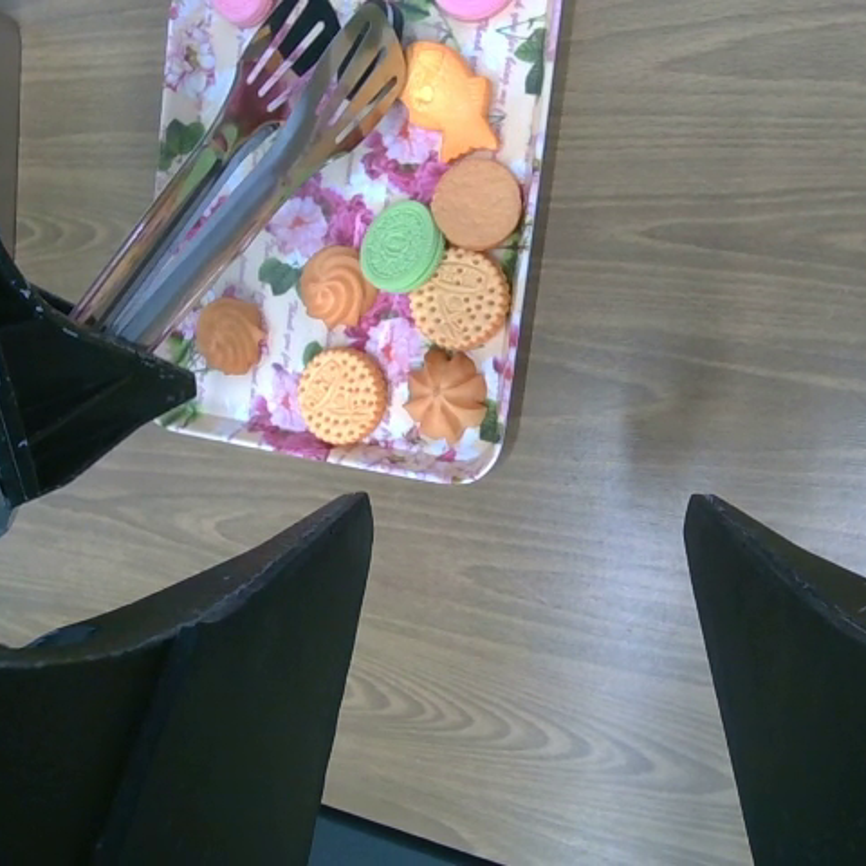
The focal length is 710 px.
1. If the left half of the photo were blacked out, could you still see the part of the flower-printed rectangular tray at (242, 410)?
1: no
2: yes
1: no
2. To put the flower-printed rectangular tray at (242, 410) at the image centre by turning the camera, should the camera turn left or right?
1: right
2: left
2: left
